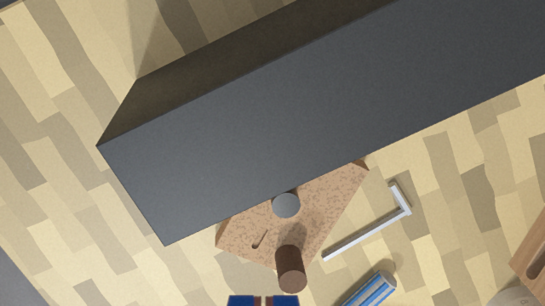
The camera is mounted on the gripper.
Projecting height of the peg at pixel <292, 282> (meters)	0.03 meters
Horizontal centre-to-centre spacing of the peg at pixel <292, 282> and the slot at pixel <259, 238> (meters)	0.03 meters
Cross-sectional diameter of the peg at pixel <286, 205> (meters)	0.02 meters
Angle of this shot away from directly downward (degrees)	24°
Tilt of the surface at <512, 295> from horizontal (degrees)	90°
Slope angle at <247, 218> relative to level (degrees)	0°
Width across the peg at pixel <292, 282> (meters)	0.02 meters
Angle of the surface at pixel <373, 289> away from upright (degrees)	38°
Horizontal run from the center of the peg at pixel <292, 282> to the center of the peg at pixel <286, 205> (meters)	0.06 meters
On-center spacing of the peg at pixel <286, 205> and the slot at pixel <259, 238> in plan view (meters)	0.04 meters
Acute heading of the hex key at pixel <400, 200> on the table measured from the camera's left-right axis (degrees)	33°
